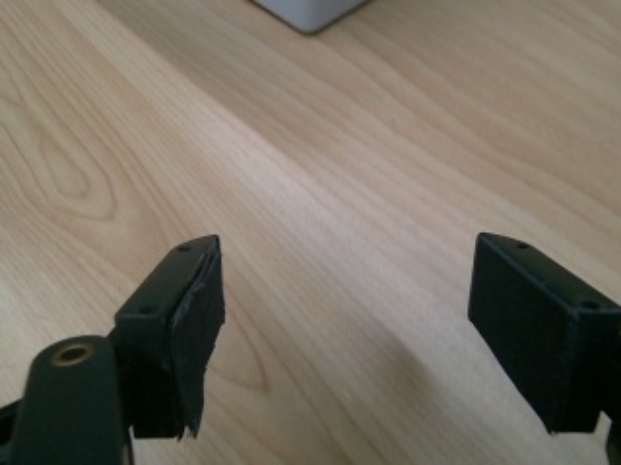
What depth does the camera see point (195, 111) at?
The camera is 16.7 cm from point (195, 111).
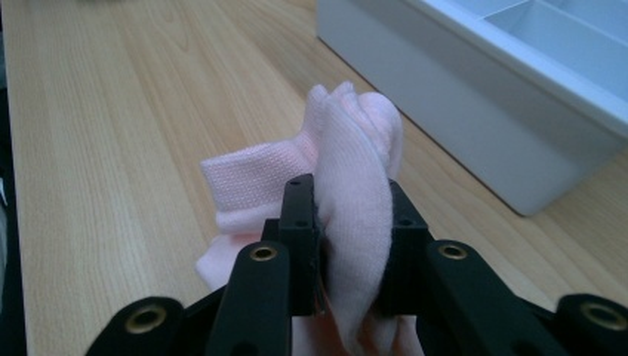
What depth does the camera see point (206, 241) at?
The camera is 17.0 cm from point (206, 241).
